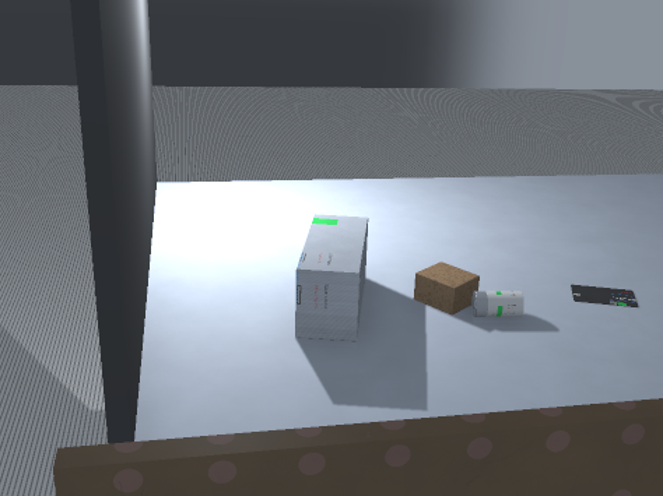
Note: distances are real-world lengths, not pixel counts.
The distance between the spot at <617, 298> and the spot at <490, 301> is 0.206 metres.
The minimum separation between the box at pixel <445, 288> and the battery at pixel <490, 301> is 0.007 metres.
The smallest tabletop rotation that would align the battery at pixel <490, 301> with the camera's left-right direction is 2°.
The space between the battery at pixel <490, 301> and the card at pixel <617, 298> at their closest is 0.092 metres.
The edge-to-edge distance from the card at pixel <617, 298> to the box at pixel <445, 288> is 0.135 metres.
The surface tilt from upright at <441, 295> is 0°.
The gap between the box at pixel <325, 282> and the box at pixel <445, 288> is 0.067 metres.
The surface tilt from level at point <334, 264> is 1°.
